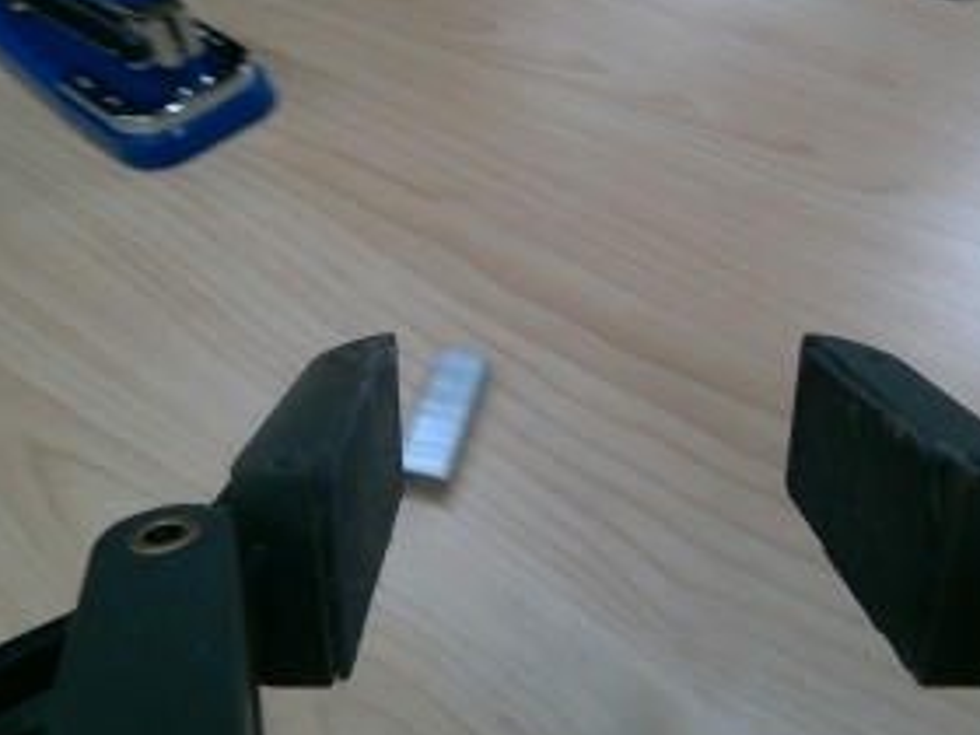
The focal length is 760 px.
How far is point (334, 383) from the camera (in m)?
0.085
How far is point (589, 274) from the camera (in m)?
0.222
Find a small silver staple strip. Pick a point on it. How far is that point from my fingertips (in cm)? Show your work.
Where the fingertips would meet: at (597, 397), depth ≈ 11.2 cm
Small silver staple strip: at (446, 414), depth ≈ 18.1 cm
Ahead = object depth - fingertip depth = 18.1 - 11.2 = 6.9 cm
Right of the fingertips ≈ -3.1 cm
Down from the fingertips ≈ 0.8 cm
Distance = sqrt(ahead^2 + right^2 + down^2) = sqrt(6.9^2 + (-3.1)^2 + 0.8^2) = 7.6 cm
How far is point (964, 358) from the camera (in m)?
0.205
